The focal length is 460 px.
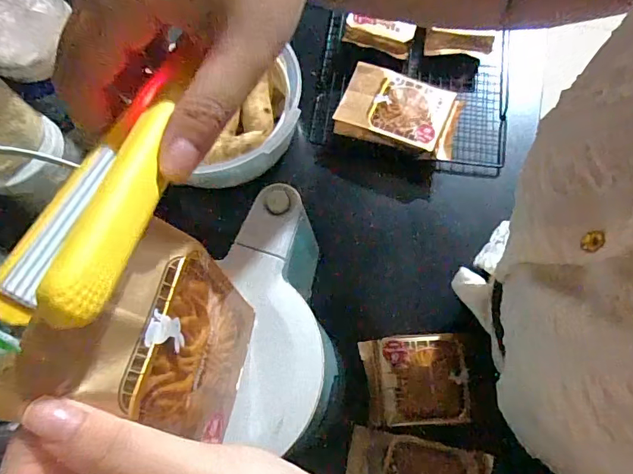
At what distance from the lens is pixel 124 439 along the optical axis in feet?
0.51

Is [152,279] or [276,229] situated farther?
[276,229]

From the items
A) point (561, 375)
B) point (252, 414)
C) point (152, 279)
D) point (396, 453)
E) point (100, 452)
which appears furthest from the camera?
point (396, 453)

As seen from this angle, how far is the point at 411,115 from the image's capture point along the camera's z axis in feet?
1.84

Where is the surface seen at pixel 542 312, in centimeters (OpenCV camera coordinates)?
(12.6, 4.2, 25.2)

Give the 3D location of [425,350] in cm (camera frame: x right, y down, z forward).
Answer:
(11.5, 11.9, 48.2)

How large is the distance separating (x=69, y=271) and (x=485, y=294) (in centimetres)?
35.6

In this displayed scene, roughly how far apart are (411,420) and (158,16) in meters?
0.42

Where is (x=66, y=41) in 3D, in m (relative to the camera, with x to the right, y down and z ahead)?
(-0.096, -0.076, 0.183)

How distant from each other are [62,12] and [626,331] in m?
0.54

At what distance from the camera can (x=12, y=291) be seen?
6.37 inches

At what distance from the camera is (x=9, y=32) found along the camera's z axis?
40.9 cm

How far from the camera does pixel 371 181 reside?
0.60m

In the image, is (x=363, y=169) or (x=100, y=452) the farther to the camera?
(x=363, y=169)

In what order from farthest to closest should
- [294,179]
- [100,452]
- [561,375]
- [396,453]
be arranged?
[294,179], [396,453], [561,375], [100,452]

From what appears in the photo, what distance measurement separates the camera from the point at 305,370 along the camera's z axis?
0.909 ft

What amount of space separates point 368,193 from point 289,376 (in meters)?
0.36

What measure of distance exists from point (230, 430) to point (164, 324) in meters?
0.10

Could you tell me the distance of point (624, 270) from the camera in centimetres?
22.1

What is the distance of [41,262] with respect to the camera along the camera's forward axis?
169 millimetres

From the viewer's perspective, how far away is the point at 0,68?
0.44m

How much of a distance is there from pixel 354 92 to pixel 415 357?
1.080 ft

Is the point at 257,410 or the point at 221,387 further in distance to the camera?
the point at 257,410
